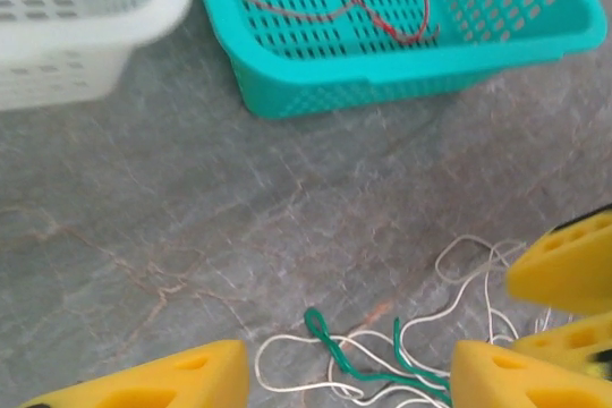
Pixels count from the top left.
Operator: Which direction, right or left, would a robot push the white basket located at (60, 44) to get it to the teal basket located at (513, 1)?
Robot: Right.
Operator: How does the teal basket located at (513, 1) compare with the white basket located at (60, 44) in distance from the camera? Answer farther or closer.
Robot: Farther.
